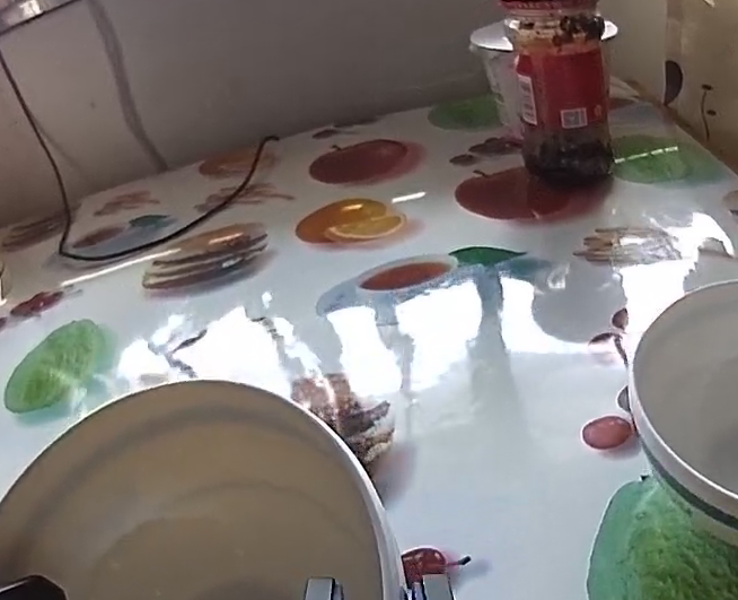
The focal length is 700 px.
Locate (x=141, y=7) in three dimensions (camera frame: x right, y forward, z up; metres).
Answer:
(-0.221, 0.625, 0.298)

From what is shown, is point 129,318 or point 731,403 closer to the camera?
point 731,403

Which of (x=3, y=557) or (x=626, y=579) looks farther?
(x=626, y=579)

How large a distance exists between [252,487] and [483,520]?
0.126 metres

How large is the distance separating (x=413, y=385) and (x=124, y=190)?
0.468m

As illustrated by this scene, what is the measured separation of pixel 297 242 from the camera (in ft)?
1.575

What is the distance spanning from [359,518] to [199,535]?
0.049 m

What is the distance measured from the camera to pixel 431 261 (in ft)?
1.376

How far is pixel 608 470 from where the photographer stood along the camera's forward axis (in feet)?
0.855

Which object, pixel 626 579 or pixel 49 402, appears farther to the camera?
pixel 49 402

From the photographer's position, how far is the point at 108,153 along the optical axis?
700 mm

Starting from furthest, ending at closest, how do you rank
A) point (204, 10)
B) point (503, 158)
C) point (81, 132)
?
point (81, 132), point (204, 10), point (503, 158)

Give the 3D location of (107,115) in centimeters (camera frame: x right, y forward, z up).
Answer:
(-27.1, 68.0, 20.1)

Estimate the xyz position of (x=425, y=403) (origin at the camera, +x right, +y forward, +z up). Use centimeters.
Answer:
(2.6, 31.7, -4.8)

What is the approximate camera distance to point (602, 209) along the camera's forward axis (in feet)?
1.421

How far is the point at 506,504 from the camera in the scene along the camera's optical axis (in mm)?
258

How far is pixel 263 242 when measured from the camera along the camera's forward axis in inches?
19.41

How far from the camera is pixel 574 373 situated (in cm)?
31.2

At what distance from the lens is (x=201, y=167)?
66.3 cm

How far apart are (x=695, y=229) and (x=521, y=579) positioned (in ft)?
0.851

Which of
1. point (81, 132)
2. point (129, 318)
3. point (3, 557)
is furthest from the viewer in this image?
point (81, 132)

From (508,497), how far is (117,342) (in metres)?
0.277

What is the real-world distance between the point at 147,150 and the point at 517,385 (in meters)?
0.531
